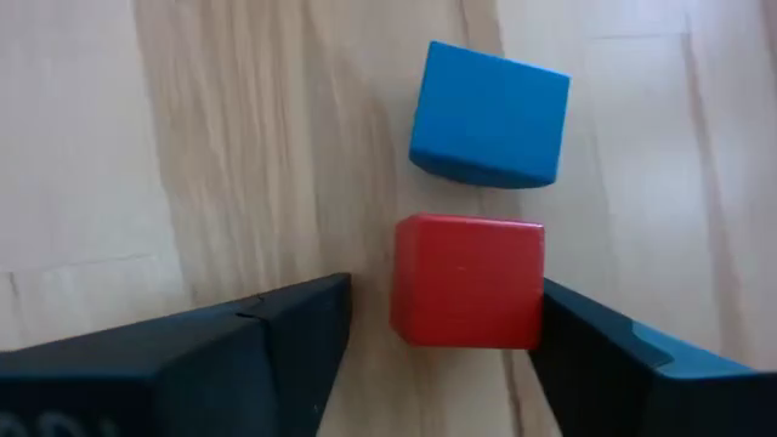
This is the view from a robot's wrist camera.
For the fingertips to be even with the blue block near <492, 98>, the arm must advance 0.9 centimeters.
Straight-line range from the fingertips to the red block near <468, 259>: 2.8 centimeters.
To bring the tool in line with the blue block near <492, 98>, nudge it right.
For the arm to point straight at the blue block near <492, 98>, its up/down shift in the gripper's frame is 5.1 centimeters up.
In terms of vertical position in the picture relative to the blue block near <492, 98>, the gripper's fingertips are further down.
